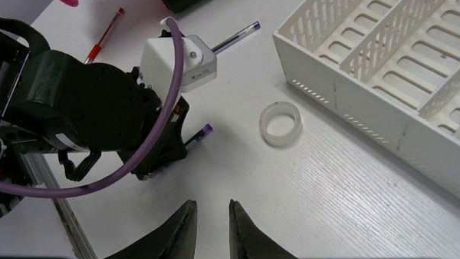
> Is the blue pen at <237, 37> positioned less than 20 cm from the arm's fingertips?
No.
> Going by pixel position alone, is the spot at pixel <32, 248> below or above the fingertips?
Below.
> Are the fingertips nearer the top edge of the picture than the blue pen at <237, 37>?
No.
